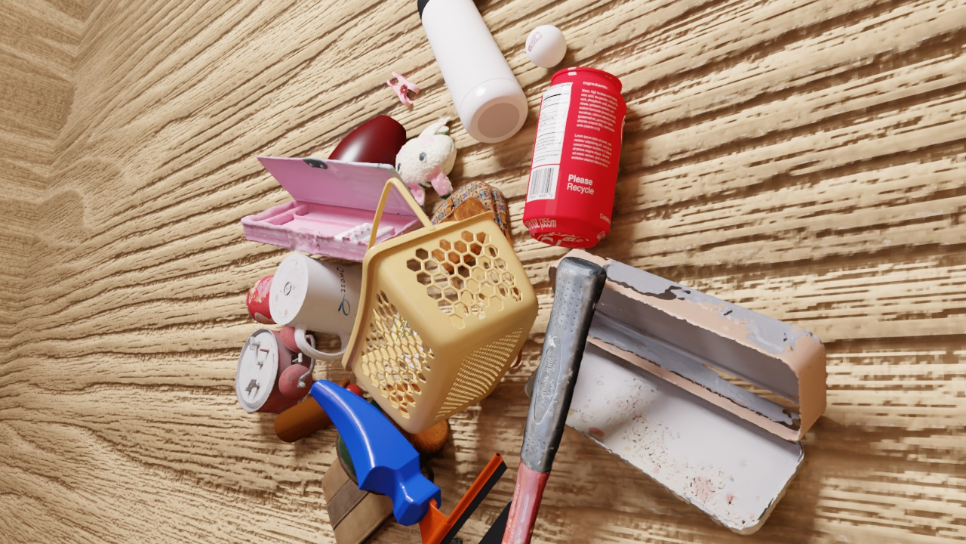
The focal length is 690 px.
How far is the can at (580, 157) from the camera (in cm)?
59.7
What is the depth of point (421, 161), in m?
0.754
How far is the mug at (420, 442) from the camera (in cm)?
67.6
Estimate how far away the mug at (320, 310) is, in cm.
80.9
